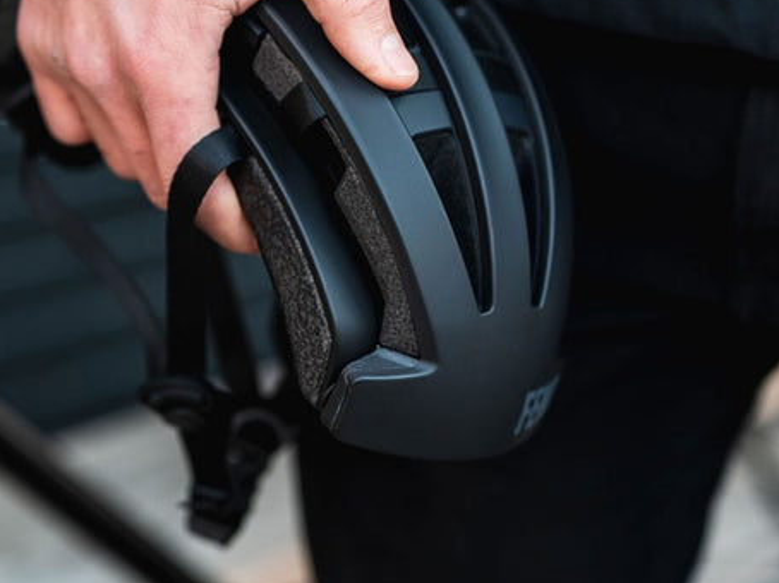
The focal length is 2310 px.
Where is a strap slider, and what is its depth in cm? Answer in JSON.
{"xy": [181, 402], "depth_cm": 87.7}
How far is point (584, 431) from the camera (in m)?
0.937
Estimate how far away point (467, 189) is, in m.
0.812
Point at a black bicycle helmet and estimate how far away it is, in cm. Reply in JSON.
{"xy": [342, 227], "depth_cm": 80.1}
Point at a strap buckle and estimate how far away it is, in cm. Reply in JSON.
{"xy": [217, 450], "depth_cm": 89.4}
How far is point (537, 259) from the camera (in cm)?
83.5
